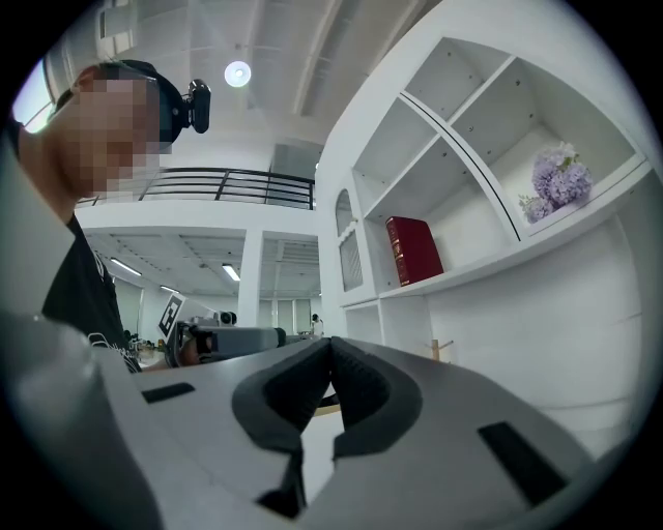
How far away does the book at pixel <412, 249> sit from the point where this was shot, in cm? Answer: ~43.6 cm
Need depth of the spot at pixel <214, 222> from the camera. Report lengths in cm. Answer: ~173.6 cm
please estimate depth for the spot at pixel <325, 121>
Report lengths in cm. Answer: ~321.4 cm
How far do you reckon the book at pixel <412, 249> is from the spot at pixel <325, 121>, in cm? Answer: ~457.3 cm
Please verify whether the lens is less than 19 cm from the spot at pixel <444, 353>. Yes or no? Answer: no
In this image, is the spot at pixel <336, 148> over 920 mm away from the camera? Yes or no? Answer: yes
